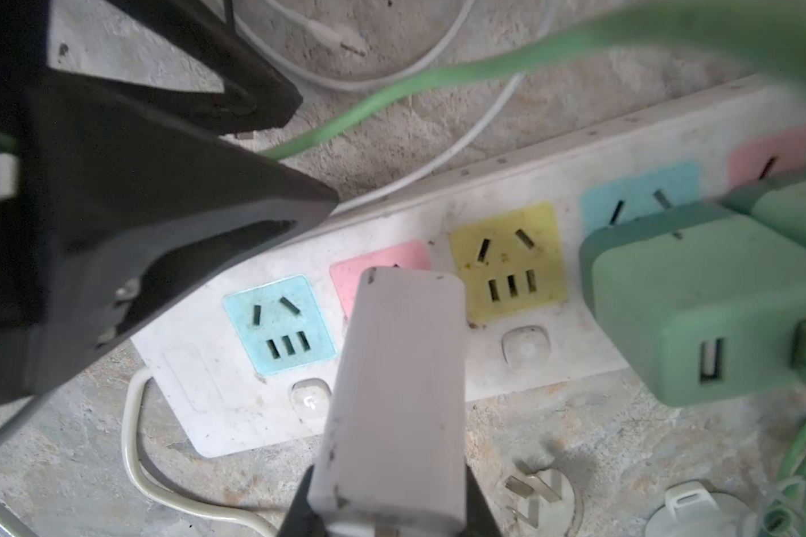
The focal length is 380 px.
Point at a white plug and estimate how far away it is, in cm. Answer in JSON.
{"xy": [387, 482], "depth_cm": 6.6}
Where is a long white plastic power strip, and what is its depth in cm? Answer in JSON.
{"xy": [235, 410], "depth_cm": 15.5}
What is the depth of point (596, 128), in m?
0.127
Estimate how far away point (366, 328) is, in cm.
8.5
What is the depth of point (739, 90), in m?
0.114
